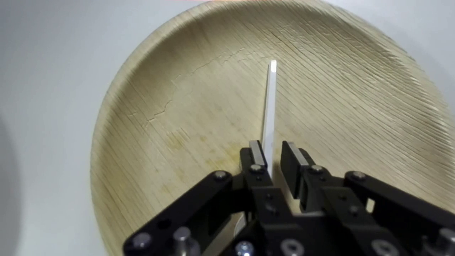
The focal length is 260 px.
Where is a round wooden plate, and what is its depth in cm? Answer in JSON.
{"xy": [362, 115], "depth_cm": 19.1}
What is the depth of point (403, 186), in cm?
18.4
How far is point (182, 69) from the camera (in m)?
0.19
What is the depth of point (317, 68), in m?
0.20
